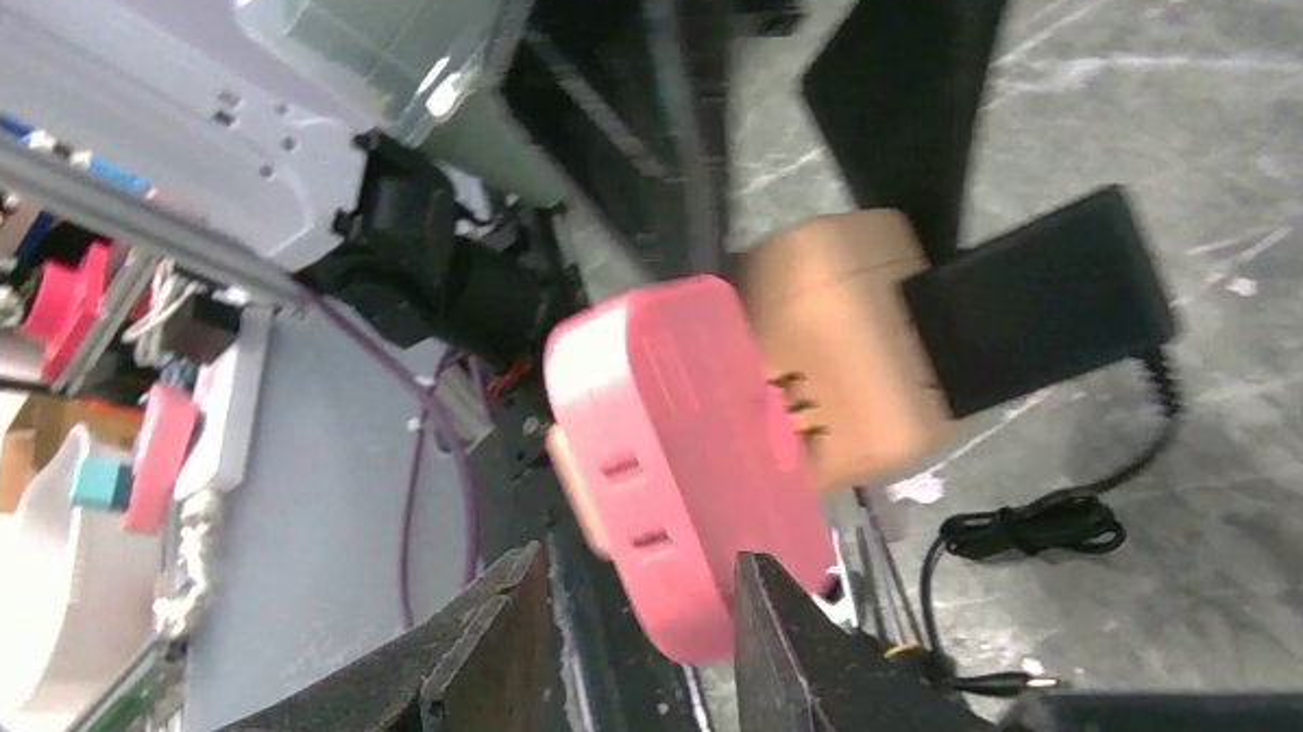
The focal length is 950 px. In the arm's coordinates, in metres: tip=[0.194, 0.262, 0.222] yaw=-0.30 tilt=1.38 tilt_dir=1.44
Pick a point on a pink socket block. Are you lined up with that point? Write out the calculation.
Pink socket block: at (676, 456)
Where the gripper would land, going straight down: (693, 589)
Gap right in the image ≈ 0.004 m
Gap up in the image ≈ 0.020 m
Image right, in the arm's axes = (cos(yaw), sin(yaw)) = (cos(-0.30), sin(-0.30)) = (0.955, -0.296)
Image up, in the arm's axes = (-sin(yaw), cos(yaw)) = (0.296, 0.955)
Move = gap right * image right + gap up * image up = 0.004 * (0.955, -0.296) + 0.020 * (0.296, 0.955) = (0.010, 0.018) m
New position = tip + move = (0.194, 0.262) + (0.010, 0.018) = (0.204, 0.280) m
Length of the move = sqrt(0.010^2 + 0.018^2) = 0.021 m
Lined up (within 0.02 m)? 0.021 >= 0.02, so no
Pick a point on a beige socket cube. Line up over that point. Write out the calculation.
Beige socket cube: at (824, 273)
Where the gripper would land, going straight down: (693, 589)
Gap right in the image ≈ 0.015 m
Gap up in the image ≈ 0.071 m
Image right, in the arm's axes = (cos(yaw), sin(yaw)) = (cos(-0.30), sin(-0.30)) = (0.955, -0.296)
Image up, in the arm's axes = (-sin(yaw), cos(yaw)) = (0.296, 0.955)
Move = gap right * image right + gap up * image up = 0.015 * (0.955, -0.296) + 0.071 * (0.296, 0.955) = (0.035, 0.063) m
New position = tip + move = (0.194, 0.262) + (0.035, 0.063) = (0.229, 0.325) m
Length of the move = sqrt(0.035^2 + 0.063^2) = 0.072 m
Lined up to begin with (within 0.02 m)? 0.072 >= 0.02, so no
